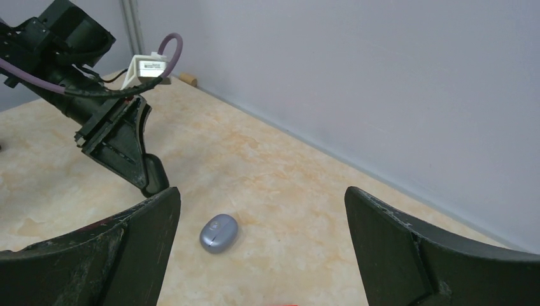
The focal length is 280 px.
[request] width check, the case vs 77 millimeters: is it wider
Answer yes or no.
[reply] no
